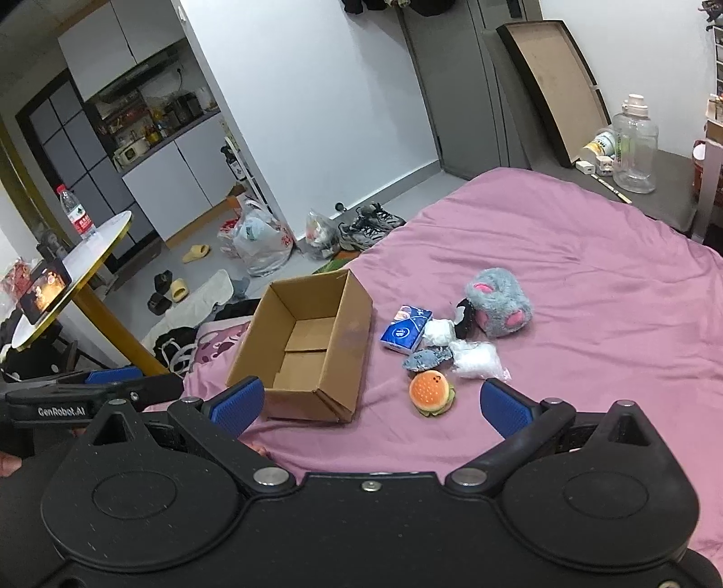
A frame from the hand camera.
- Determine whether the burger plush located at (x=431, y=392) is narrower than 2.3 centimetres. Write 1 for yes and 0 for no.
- 0
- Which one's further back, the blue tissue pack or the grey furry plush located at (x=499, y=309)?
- the blue tissue pack
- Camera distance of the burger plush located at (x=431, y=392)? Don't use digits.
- thirty-nine centimetres
